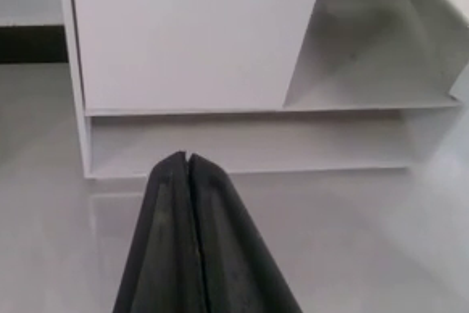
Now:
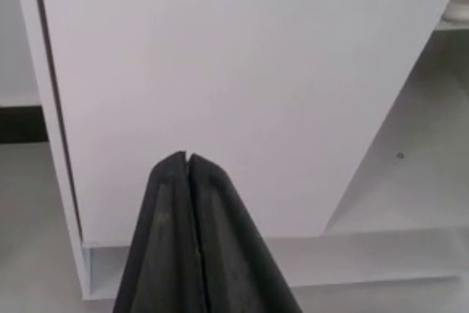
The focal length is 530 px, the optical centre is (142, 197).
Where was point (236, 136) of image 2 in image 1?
out of view
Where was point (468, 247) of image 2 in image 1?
[414, 141]
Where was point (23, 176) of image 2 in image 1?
[37, 91]
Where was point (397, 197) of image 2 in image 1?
[347, 84]
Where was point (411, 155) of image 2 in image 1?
[362, 54]
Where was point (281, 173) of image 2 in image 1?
[244, 38]
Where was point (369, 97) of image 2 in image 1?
out of view
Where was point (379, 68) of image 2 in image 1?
out of view
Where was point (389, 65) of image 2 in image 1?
out of view
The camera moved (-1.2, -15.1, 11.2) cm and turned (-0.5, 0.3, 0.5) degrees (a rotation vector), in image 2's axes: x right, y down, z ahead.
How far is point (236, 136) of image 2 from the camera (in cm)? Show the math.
Same point in image 1: out of view, so can't triangulate
Estimated depth: about 39.3 cm
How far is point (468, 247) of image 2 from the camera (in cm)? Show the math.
Same point in image 1: (414, 141)
Lens distortion: small
With the camera's turn undone = (414, 141) rotated by (0.5, -0.3, -0.5) degrees = (410, 134)
Parallax in y = 134 - 247 = -113 px
Pixels from centre = 134 - 197 = -63 px
Depth = (focal length * move down - pixels from centre * move ahead) / parallax = (530 * (-15.1) - (-63) * 11.2) / (-113) = (-8003 - (-705.6)) / (-113) = -7297.4 / (-113) = 64.6 cm
